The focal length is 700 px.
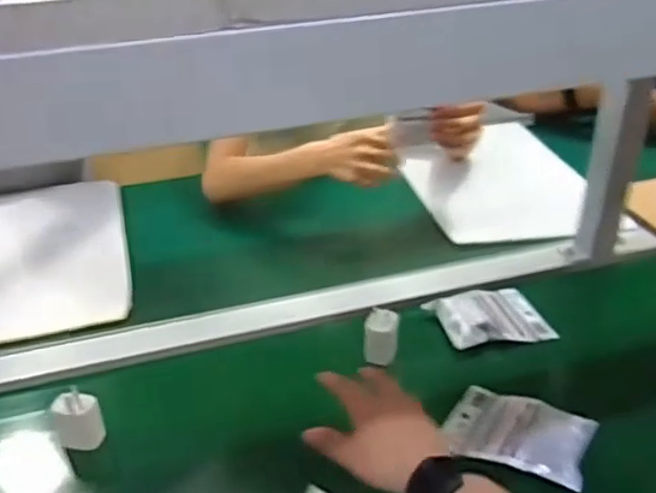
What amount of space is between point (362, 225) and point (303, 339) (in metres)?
0.25

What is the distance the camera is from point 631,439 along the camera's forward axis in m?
1.08

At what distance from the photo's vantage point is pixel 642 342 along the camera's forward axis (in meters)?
1.03

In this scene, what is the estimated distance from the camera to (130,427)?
0.80m

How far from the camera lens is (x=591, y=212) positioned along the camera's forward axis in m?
0.92

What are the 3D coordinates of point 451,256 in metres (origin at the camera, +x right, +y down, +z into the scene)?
(0.176, 0.015, 1.009)

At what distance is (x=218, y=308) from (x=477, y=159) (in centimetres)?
54.8

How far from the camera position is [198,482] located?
2.728 feet

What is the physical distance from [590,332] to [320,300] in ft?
1.58

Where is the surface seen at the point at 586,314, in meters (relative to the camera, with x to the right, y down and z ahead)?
(0.401, 0.105, 1.099)

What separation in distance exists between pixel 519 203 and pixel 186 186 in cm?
50.7

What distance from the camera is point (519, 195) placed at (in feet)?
3.56

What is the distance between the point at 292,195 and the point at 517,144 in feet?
1.40

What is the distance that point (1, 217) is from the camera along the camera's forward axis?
3.248 ft

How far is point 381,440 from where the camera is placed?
51.6cm

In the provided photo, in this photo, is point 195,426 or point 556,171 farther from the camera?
point 556,171

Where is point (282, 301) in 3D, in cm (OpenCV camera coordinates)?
(-5.6, 6.8, 86.8)

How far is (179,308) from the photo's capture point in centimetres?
86.1

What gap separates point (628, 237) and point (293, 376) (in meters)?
0.52

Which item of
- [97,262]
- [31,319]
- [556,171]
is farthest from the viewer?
[556,171]

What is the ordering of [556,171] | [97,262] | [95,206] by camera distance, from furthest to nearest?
1. [556,171]
2. [95,206]
3. [97,262]

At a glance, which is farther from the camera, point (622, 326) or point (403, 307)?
point (622, 326)
